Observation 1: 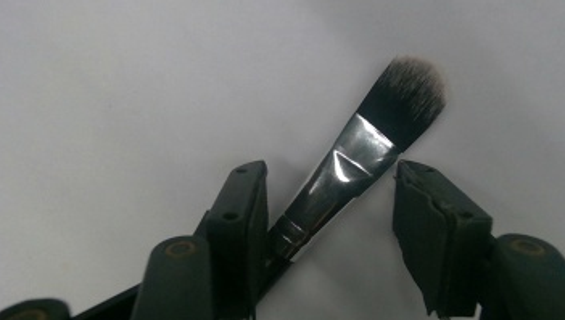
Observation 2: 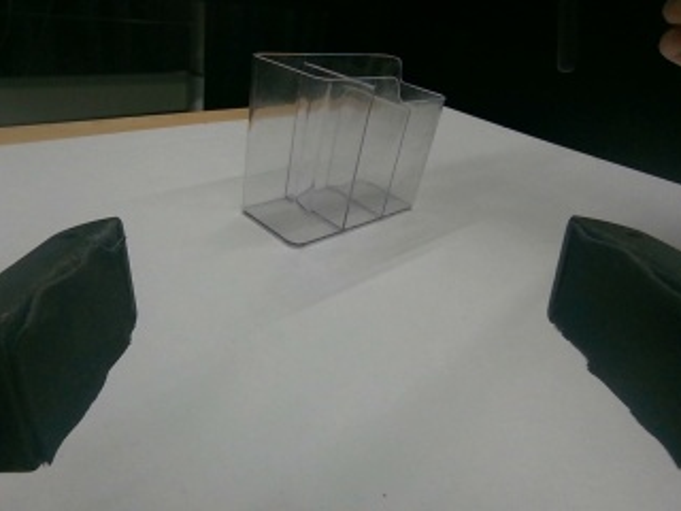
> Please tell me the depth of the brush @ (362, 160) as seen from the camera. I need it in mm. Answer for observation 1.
About 103 mm from the camera.
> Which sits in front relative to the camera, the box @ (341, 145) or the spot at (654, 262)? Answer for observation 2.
The nearer one is the spot at (654, 262).
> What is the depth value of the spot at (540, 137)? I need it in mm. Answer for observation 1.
The depth is 102 mm.
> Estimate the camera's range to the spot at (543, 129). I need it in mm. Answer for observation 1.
The camera is 101 mm from the spot at (543, 129).
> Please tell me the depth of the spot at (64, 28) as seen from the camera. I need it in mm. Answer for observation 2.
Approximately 1411 mm.
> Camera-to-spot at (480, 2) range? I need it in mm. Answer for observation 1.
Roughly 102 mm from the viewpoint.
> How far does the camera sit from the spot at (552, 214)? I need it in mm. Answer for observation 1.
Maybe 102 mm.
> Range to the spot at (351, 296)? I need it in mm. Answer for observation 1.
Maybe 112 mm.
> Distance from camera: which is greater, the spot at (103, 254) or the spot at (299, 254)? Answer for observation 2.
The more distant is the spot at (299, 254).
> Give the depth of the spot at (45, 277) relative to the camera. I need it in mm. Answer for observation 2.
It's 65 mm away.
